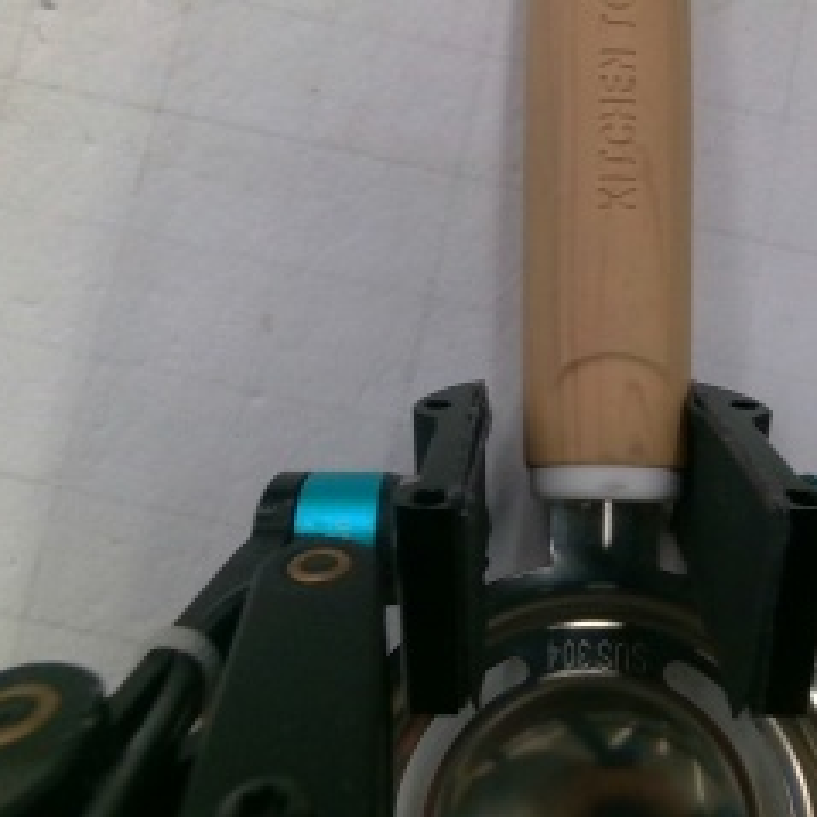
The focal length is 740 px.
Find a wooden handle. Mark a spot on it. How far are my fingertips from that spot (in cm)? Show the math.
Where the fingertips would meet: at (580, 452), depth ≈ 11.2 cm
Wooden handle: at (606, 148), depth ≈ 8.6 cm
Ahead = object depth − fingertip depth = 8.6 − 11.2 = -2.6 cm
Right of the fingertips ≈ 0.1 cm
Down from the fingertips ≈ -3.7 cm
Total distance = √(ahead² + right² + down²) = √((-2.6)² + 0.1² + (-3.7)²) = 4.5 cm
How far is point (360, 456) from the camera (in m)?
0.11
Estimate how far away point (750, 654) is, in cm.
7.1
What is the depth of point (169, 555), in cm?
10.5
